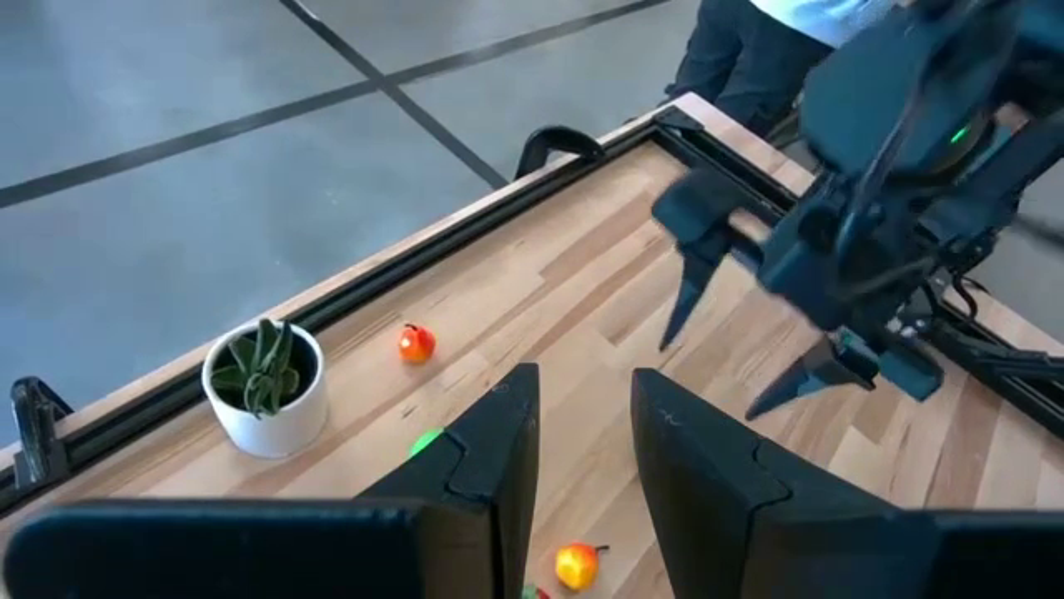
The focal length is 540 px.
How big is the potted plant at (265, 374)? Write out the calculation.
Physical size ≈ 9.8 cm
Edge pixels: (241, 326), (301, 447)
Apparent size = sqrt((301 - 241)^2 + (447 - 326)^2) = 135 px
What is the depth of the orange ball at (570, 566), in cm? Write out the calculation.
Physical size ≈ 3.0 cm
Edge pixels: (556, 566), (597, 566)
Apparent size = 597 - 556 = 41 px
Distance = focal length * physical size / apparent size = 540 * 3.0 / 41 = 39.5 cm
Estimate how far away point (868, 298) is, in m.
0.251
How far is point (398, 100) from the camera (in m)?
2.108
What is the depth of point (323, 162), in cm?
180.6
